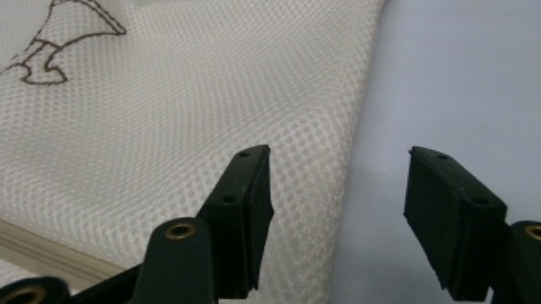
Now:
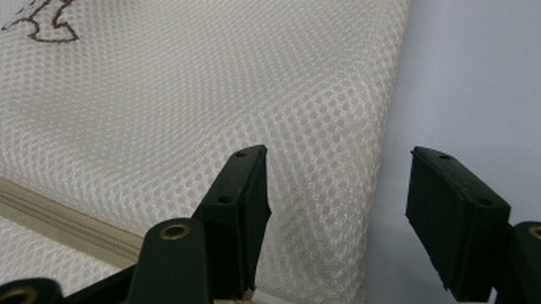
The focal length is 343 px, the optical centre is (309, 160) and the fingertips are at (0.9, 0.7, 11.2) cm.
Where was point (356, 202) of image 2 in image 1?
[319, 226]
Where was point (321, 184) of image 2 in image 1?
[287, 210]
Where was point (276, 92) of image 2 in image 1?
[247, 125]
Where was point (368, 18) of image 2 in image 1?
[333, 57]
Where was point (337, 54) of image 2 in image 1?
[304, 90]
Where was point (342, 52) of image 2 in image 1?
[308, 88]
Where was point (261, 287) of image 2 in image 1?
out of view
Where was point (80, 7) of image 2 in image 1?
[71, 52]
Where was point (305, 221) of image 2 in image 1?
[272, 244]
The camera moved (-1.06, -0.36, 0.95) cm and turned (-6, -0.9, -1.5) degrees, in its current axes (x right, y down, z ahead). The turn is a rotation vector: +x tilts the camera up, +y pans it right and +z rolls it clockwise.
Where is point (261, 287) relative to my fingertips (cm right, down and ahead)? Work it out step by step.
Match in image 1: out of view, so can't triangulate
Estimated depth ~ 10.1 cm
Right of the camera = (x - centre x) * depth / focal length = (261 - 309) * 10.1 / 343 = -1.4 cm
Down from the camera = (y - centre y) * depth / focal length = (287 - 160) * 10.1 / 343 = 3.7 cm
Offset = (right, down, depth) - fingertips = (-1.4, 3.7, 10.1) - (0.9, 0.7, 11.2) = (-2.3, 3.0, -1.1) cm
Would closing now pinch that exact spot? no
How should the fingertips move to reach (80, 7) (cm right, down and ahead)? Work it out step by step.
Match in image 1: (71, 52)
Lens distortion: small
With the camera's turn undone = (71, 52) rotated by (6, 0.9, 1.5) degrees = (73, 6)
Disparity in x = 73 - 80 = -7 px, too small to triangulate
Estimated depth ~ 20.0 cm
Right of the camera ~ -13.5 cm
Down from the camera ~ -9.0 cm
Offset = (right, down, depth) - fingertips = (-13.5, -9.0, 20.0) - (0.9, 0.7, 11.2) = (-14.4, -9.7, 8.8) cm
Would closing now pinch that exact spot? no
